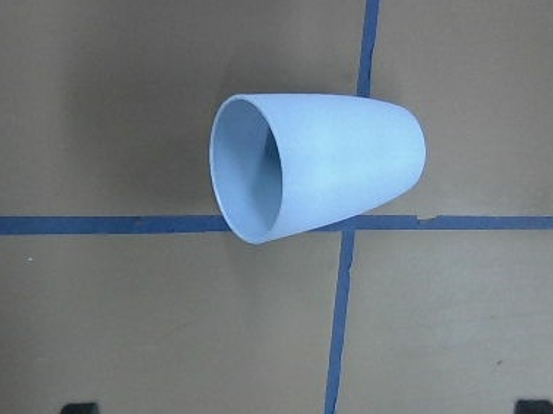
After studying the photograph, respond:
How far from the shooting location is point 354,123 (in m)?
0.38

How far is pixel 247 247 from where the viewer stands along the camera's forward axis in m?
0.42

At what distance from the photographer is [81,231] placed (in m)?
0.38

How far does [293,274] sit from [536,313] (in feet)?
0.74

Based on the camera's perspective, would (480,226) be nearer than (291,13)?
No

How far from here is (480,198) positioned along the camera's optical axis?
0.50m

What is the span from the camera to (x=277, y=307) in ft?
1.44

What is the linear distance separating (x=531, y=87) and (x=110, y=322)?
1.122 feet

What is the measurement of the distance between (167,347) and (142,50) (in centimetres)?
17.3

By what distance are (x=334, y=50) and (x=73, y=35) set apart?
15.9 centimetres

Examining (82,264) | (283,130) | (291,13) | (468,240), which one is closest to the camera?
(283,130)

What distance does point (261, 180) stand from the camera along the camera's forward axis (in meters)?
0.40

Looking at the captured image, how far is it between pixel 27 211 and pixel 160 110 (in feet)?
0.30

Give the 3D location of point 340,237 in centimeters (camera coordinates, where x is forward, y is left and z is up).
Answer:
(45.4, -4.2, -2.0)

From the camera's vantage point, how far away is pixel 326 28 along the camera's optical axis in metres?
0.43

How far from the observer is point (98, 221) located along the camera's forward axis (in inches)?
14.94

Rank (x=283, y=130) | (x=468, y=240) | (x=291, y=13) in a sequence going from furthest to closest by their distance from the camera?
(x=468, y=240) → (x=291, y=13) → (x=283, y=130)

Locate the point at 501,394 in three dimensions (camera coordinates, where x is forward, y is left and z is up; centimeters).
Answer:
(54.3, -17.9, -15.0)

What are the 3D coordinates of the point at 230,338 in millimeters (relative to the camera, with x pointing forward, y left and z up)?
(427, 29, -83)

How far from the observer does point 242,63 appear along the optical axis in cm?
40.7

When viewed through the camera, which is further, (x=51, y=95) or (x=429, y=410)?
(x=429, y=410)

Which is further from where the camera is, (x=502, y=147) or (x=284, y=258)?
(x=502, y=147)

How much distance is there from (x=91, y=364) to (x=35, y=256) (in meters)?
0.07
